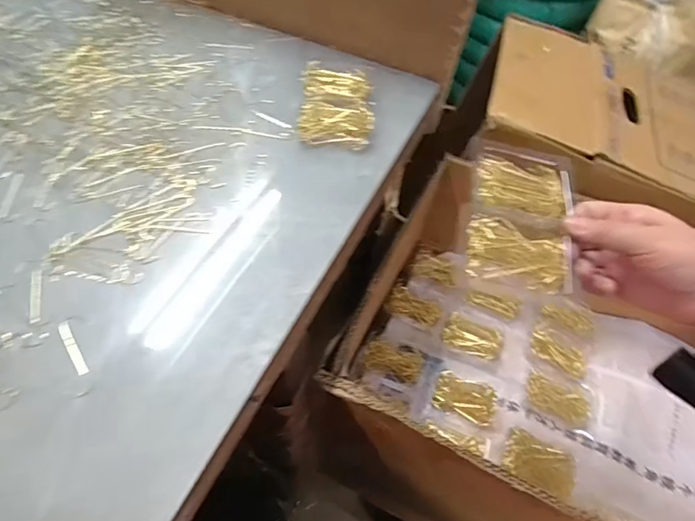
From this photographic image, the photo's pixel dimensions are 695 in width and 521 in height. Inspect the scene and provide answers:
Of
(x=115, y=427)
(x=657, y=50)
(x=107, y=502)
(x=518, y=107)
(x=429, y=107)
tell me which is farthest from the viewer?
(x=657, y=50)

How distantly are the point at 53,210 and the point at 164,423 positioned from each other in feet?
0.712

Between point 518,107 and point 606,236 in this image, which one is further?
point 518,107

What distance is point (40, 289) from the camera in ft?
1.072

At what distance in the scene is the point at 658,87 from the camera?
0.756m

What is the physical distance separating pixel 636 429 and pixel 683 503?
8.1 cm

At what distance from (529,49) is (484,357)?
476 millimetres

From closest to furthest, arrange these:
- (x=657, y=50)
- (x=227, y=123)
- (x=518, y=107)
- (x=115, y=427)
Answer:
(x=115, y=427) → (x=227, y=123) → (x=518, y=107) → (x=657, y=50)

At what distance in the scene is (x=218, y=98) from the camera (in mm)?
482

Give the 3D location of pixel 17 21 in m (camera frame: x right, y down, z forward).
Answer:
(-0.403, -0.292, 0.531)

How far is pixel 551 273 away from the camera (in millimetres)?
331

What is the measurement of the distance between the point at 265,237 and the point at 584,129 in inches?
19.56

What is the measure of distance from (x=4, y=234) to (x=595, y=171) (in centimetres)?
66.3

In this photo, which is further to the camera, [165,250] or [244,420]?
[165,250]

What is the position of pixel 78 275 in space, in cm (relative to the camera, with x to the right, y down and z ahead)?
(-20.7, 1.2, 33.6)

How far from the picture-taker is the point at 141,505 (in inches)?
9.94

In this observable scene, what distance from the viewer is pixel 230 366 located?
1.012ft

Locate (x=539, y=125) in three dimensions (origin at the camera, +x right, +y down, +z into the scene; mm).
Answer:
(259, -183, 612)

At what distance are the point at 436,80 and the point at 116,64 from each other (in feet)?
1.220

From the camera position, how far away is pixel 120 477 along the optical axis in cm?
26.0

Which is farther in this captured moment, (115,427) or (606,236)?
(606,236)

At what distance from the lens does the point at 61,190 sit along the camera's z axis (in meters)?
0.385

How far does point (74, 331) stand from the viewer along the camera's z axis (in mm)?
311
